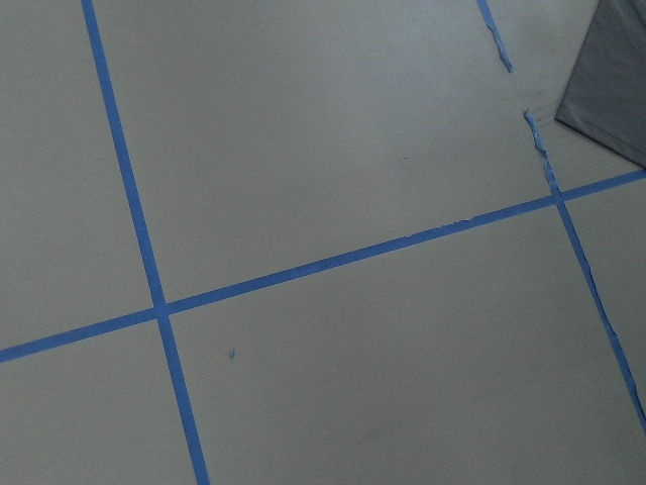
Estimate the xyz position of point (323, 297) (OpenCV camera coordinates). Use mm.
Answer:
(0, 48, 429)

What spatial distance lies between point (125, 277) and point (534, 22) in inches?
19.79

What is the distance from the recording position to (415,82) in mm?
484

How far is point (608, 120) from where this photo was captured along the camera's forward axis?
0.51 metres

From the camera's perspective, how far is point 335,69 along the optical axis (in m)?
0.47

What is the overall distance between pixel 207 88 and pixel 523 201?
33.2 centimetres

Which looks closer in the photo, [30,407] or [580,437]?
[30,407]

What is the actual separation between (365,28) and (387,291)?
27.3cm

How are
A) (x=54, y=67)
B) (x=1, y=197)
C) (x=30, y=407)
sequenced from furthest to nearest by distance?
(x=54, y=67)
(x=1, y=197)
(x=30, y=407)

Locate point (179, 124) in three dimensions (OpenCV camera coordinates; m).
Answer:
(-0.135, -0.113, 0.440)

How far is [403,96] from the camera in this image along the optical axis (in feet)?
1.57

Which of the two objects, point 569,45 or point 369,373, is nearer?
point 369,373

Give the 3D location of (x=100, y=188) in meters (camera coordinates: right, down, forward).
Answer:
(-0.199, -0.051, 0.419)

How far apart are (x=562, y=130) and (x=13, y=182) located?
1.761 feet

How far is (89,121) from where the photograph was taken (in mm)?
428

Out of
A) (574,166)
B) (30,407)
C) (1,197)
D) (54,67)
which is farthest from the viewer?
(574,166)

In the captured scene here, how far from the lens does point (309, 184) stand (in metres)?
0.45

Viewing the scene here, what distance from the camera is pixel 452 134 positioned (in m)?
0.48

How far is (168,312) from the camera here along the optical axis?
1.336ft

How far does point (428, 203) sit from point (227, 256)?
0.655ft

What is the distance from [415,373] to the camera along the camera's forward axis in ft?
1.40

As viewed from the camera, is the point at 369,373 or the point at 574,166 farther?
the point at 574,166

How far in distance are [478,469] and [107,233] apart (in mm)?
390
